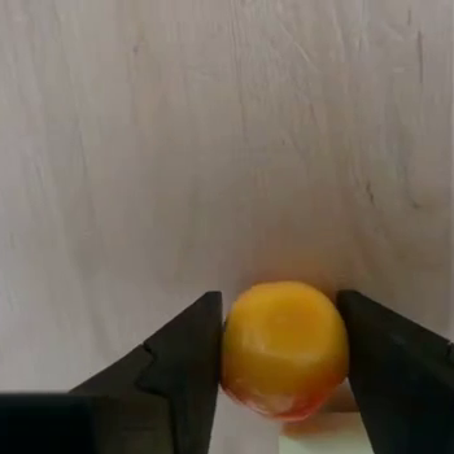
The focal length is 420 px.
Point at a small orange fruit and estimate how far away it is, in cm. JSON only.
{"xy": [284, 349], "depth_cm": 8.5}
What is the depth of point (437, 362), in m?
0.07
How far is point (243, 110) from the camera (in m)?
0.10
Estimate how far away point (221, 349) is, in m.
0.09
